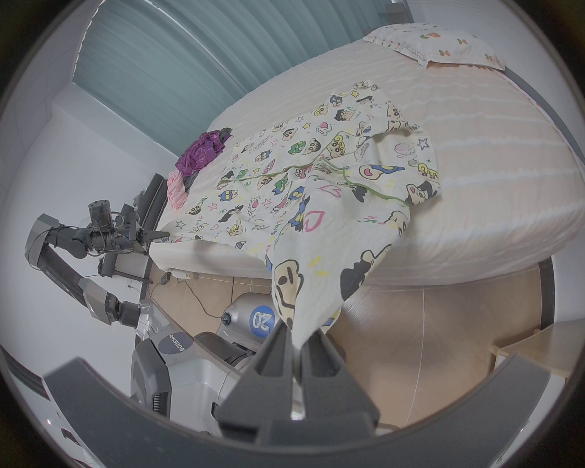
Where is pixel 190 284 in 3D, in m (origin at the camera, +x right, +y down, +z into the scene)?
(-0.860, 0.425, 1.164)

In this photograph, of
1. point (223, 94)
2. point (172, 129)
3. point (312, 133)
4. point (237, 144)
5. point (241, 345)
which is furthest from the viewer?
point (172, 129)

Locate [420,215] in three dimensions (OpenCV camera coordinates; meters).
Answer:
(0.176, -0.026, 0.179)

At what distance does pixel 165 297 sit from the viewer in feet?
4.48

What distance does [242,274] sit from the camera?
18.69 inches

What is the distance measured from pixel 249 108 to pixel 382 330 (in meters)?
1.30

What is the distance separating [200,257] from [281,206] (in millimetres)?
334

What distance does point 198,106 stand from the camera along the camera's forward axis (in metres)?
1.37

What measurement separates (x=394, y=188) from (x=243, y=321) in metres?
0.52

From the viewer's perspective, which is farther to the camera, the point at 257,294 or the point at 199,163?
the point at 199,163

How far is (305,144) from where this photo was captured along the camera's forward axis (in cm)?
34.9

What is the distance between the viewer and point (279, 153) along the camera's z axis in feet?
1.28

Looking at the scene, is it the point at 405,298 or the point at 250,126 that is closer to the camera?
the point at 405,298

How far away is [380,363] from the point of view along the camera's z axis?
1.336 ft

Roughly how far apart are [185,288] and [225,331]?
1008 mm

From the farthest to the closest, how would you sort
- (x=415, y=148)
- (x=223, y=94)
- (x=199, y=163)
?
(x=223, y=94) > (x=199, y=163) > (x=415, y=148)

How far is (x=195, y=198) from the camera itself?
61.3 centimetres

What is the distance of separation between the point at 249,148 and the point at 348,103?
342 mm

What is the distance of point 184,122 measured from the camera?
1.56m

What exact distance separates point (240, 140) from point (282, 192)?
1.542ft

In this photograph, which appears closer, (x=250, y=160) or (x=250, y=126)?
(x=250, y=160)

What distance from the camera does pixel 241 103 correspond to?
3.387 ft

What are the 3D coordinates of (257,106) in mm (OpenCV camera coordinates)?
(-198, -723, 730)
